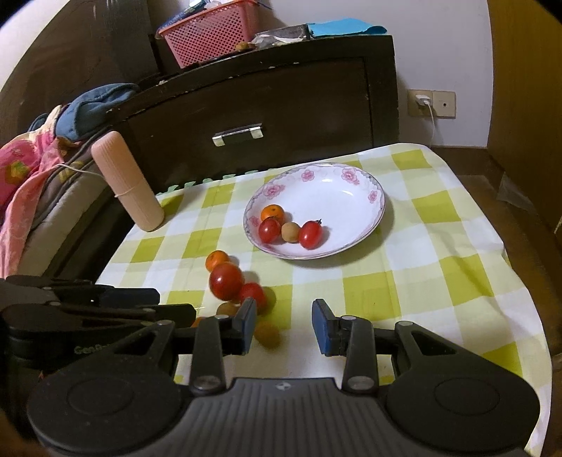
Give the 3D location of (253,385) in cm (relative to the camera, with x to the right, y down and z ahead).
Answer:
(-0.7, 3.4, 5.6)

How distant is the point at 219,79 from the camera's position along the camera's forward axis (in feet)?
1.16

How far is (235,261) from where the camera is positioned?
13.25 inches

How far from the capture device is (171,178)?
0.51 metres

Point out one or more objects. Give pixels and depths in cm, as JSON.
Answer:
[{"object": "yellow-green checked cloth", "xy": [438, 253], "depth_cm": 25.6}]

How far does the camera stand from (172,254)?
375mm

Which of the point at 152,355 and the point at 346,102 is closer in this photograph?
the point at 152,355

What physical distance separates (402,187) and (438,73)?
0.58m

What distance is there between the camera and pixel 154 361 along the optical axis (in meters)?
0.06

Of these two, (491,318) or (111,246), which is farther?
(111,246)

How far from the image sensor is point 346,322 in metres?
0.10

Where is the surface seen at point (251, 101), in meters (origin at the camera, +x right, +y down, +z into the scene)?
(-0.050, -0.233, 0.380)

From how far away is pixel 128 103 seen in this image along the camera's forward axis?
38.5cm

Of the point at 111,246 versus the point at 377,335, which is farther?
the point at 111,246

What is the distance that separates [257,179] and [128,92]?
0.41m

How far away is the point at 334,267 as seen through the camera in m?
0.29

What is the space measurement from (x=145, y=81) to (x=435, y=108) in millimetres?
878

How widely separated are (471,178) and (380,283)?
2.682 feet
